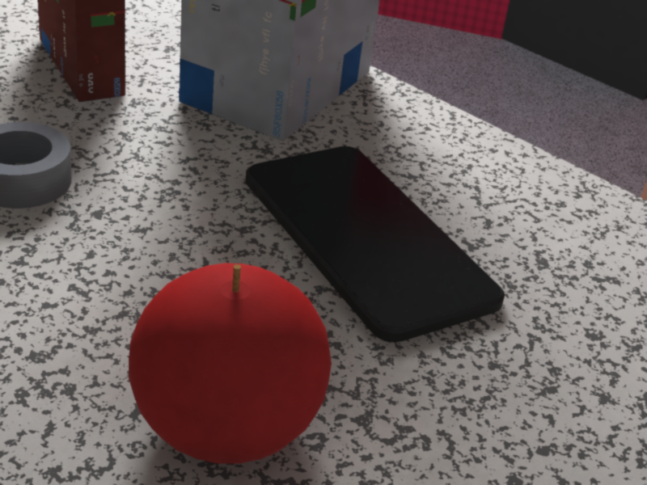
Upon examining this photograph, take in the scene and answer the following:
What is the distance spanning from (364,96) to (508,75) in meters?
2.149

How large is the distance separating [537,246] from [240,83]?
0.599 ft

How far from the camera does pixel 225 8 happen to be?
0.553 meters

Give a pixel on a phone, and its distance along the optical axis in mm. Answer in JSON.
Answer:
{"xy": [374, 243], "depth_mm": 495}

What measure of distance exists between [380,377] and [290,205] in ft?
0.379

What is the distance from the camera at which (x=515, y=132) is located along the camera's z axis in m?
2.465

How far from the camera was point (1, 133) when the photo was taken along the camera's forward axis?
51.9 cm

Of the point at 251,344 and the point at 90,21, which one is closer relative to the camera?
the point at 251,344

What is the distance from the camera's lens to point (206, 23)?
0.563 metres

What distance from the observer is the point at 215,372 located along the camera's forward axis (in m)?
0.346

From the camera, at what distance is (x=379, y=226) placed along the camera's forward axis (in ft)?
1.664

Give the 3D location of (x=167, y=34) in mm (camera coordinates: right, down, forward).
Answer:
(-100, -133, 670)

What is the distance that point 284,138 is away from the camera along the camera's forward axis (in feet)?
1.893

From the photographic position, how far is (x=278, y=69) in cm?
55.6

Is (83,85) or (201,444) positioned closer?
(201,444)

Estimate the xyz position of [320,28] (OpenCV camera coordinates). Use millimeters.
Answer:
(-2, -115, 567)

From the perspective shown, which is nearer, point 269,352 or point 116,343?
point 269,352

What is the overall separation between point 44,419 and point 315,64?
0.873 feet
